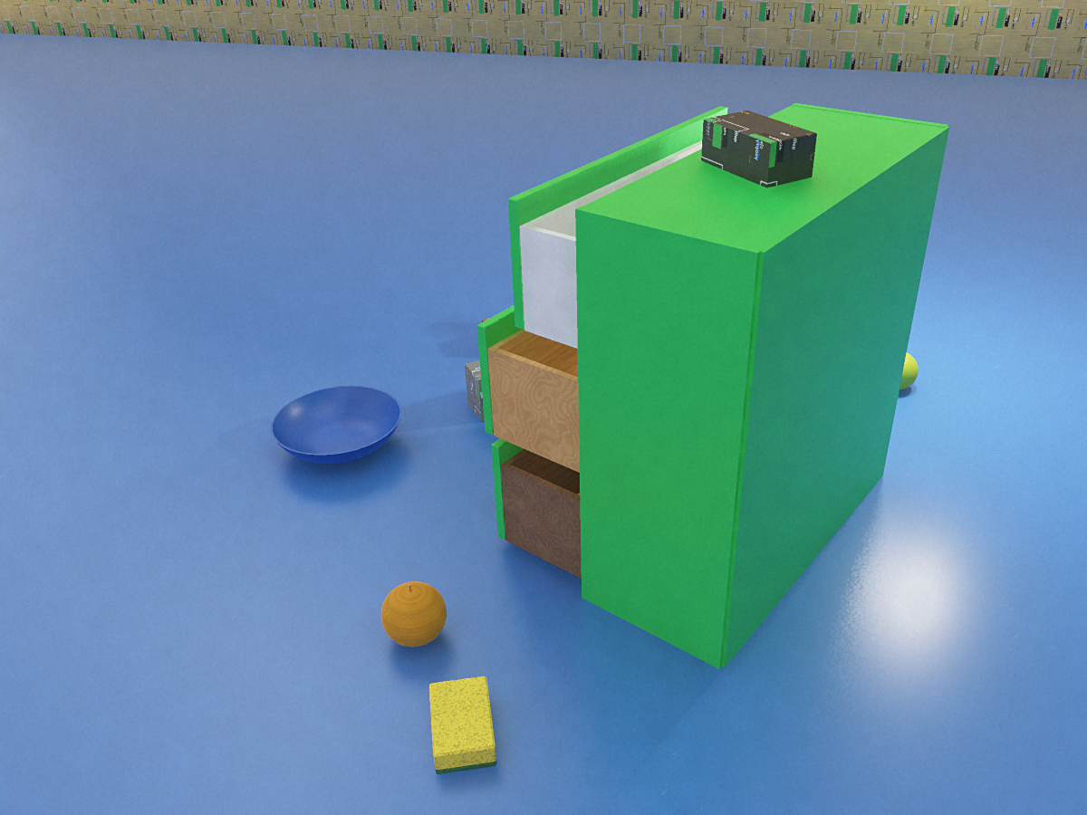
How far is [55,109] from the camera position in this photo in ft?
10.846

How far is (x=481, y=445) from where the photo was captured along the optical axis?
1.424m

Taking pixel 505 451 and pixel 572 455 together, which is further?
pixel 505 451

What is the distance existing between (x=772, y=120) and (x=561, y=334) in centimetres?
30.3

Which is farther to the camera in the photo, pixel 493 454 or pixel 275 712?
pixel 493 454

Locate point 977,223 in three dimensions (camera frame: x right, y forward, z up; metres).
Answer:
(0.971, 2.114, 0.412)

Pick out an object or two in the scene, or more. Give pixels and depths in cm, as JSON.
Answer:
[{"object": "box", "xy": [758, 148], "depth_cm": 90.7}, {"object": "bowl", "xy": [336, 423], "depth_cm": 147.9}]

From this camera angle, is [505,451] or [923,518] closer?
[505,451]

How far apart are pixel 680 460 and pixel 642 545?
0.447 ft

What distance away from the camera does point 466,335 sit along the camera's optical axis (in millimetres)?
1731

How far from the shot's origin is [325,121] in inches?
119.69

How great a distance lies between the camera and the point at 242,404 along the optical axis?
154.9 centimetres

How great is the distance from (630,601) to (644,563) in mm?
69

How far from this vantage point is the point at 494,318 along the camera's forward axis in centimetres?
107.8

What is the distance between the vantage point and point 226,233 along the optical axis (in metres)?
2.219

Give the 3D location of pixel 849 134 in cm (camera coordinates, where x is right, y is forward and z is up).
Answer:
(34.2, 105.6, 30.5)

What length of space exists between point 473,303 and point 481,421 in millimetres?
434

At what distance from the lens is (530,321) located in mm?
1010
